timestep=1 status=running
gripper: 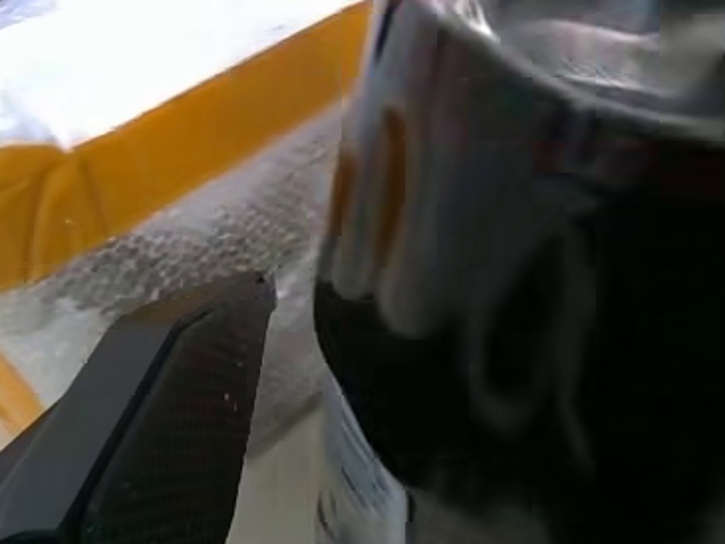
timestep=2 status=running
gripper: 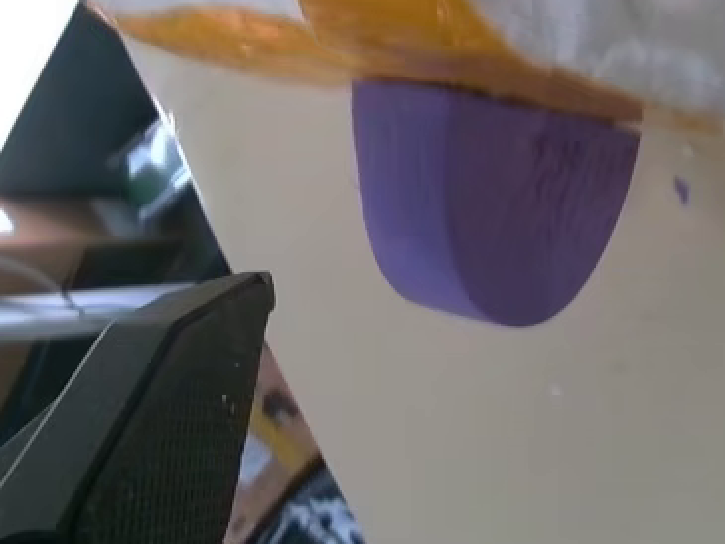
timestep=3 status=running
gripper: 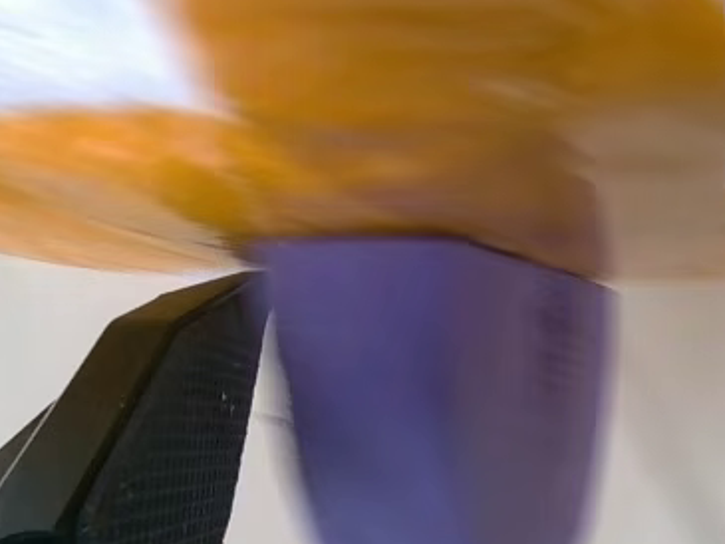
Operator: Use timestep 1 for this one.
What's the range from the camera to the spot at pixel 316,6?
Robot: Close to 4.5 inches.
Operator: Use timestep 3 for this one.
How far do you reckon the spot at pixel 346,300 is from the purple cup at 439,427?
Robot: I get 0.6 inches.
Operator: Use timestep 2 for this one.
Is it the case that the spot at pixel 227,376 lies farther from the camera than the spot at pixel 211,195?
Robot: no
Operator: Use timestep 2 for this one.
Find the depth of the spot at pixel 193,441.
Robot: 3.1 inches or so.
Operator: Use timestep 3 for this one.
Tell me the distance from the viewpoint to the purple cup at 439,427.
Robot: Roughly 3.2 inches.
